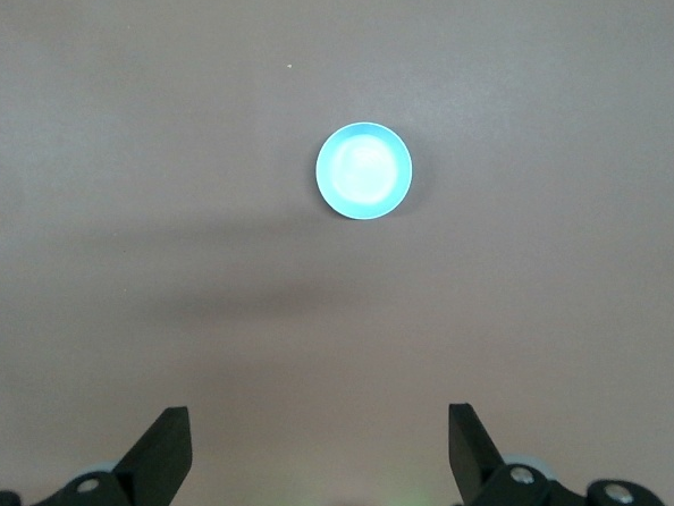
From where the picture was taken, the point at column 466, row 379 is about 0.646 meters away.
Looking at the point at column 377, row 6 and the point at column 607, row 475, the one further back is the point at column 607, row 475.
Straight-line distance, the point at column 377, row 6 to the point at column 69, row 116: 0.430 meters.
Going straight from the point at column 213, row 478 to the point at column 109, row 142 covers 0.535 meters.
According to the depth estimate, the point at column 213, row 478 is 0.708 meters from the camera.
